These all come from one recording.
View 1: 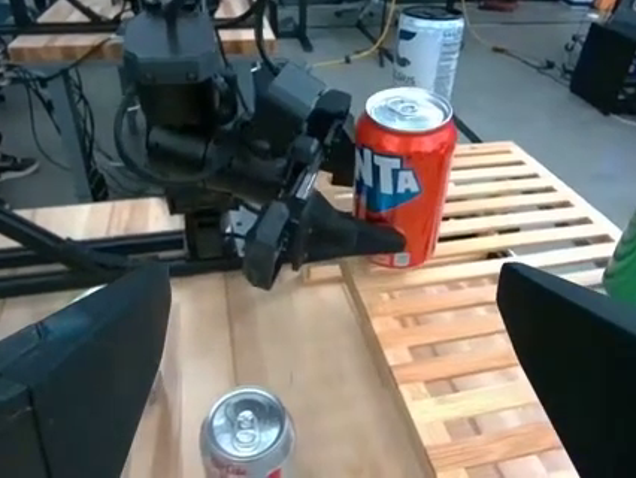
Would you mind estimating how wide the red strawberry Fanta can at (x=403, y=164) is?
~63 mm
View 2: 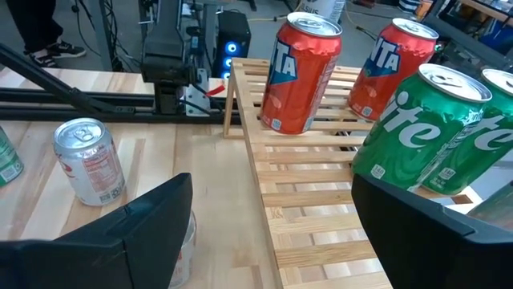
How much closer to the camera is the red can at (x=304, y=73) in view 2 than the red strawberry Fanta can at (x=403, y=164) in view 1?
48 mm
